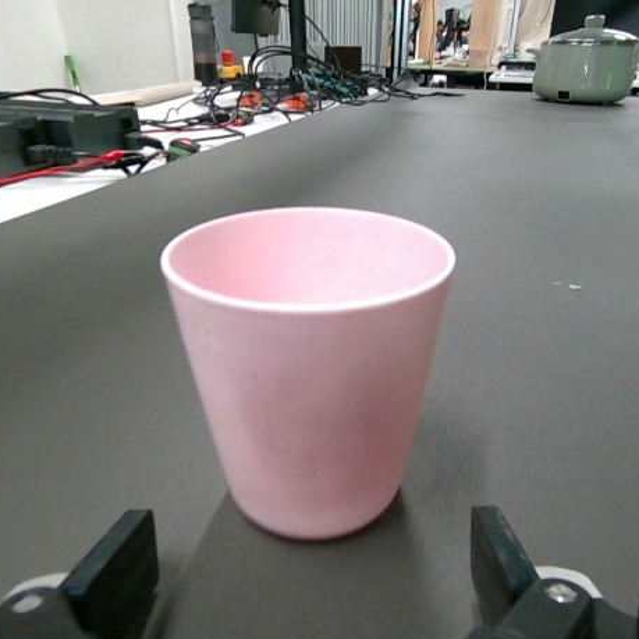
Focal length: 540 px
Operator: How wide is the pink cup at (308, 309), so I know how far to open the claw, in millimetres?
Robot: Approximately 63 mm.
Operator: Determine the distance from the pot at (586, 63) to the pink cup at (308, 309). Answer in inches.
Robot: Approximately 57.7 in.
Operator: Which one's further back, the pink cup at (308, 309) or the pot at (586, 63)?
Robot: The pot.
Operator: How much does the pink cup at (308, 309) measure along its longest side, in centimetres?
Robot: Approximately 9.7 cm.
